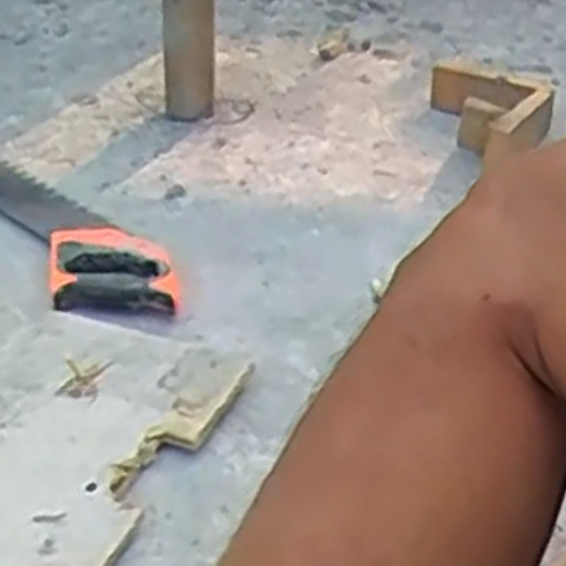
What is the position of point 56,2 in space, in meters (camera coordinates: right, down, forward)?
(-0.348, -0.432, 1.686)

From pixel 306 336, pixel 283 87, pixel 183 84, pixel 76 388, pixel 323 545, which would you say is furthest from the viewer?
pixel 283 87

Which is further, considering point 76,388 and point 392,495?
point 76,388

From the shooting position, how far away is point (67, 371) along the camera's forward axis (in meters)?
0.888

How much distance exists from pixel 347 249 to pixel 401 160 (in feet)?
0.704

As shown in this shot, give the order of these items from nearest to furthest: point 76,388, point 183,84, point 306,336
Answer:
point 76,388 < point 306,336 < point 183,84

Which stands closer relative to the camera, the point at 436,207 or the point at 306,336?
the point at 306,336

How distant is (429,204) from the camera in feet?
3.799

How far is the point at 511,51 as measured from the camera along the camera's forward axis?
1566mm

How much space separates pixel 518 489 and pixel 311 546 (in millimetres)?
98

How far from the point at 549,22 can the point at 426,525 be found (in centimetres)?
135.7

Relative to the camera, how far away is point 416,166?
1.254m

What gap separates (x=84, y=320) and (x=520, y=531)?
536 millimetres

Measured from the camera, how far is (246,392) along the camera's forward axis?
891 mm

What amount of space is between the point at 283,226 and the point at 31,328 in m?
0.295

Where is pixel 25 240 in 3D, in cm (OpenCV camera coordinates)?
(-25.5, -4.3, 110.0)

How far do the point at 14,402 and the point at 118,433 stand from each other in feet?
0.305

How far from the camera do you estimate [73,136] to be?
1.294 meters

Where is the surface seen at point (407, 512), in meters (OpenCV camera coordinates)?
(0.055, 0.101, 0.484)

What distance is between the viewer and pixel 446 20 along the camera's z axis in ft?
5.476

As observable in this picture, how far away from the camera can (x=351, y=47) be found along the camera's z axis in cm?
156.7

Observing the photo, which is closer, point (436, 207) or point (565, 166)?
point (565, 166)

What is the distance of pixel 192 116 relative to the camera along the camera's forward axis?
1.340 meters
